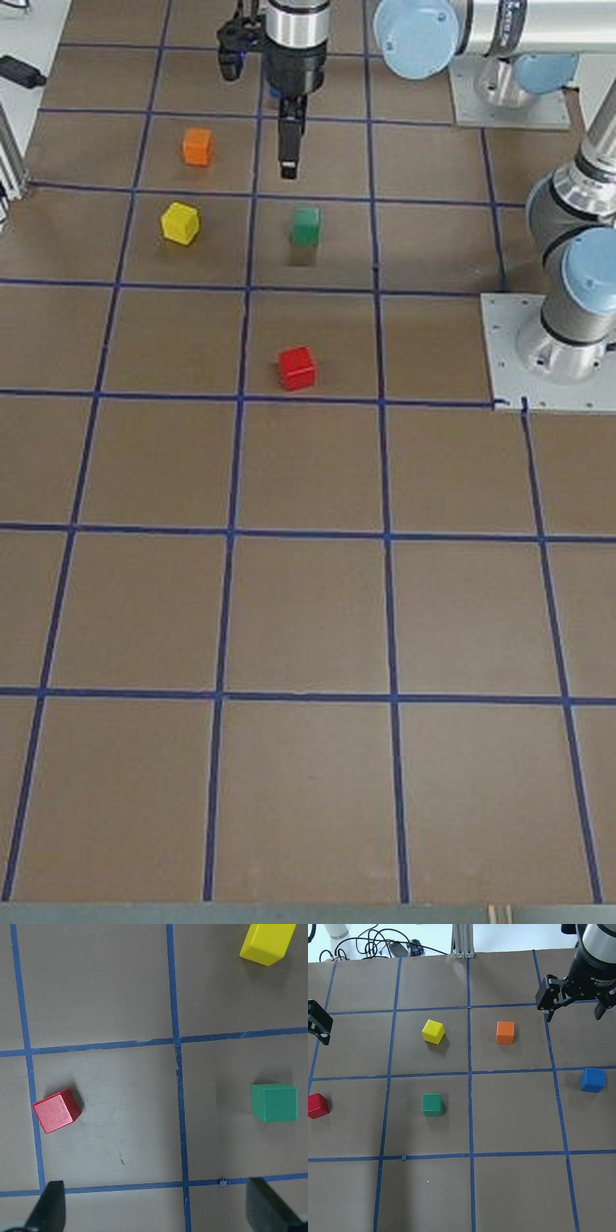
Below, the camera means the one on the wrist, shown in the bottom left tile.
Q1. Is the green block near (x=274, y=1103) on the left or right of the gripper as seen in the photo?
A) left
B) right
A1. B)

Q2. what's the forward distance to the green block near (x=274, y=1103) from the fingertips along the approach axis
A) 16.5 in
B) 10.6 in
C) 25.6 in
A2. B)

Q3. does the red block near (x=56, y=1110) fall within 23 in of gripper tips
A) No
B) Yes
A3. B)

